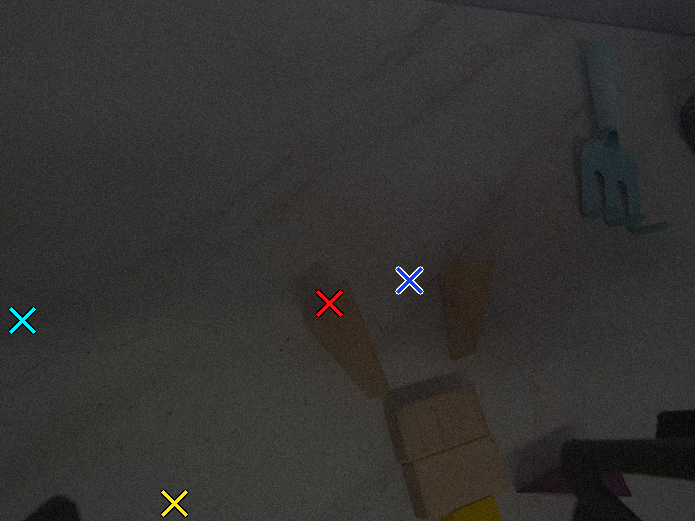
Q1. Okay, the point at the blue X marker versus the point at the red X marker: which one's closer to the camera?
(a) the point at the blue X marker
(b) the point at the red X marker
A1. b

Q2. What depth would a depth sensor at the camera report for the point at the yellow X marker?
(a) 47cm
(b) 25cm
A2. b

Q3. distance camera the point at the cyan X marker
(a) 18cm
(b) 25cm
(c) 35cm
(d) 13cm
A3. b

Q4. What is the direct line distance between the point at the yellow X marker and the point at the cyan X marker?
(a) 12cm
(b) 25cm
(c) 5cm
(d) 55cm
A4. a

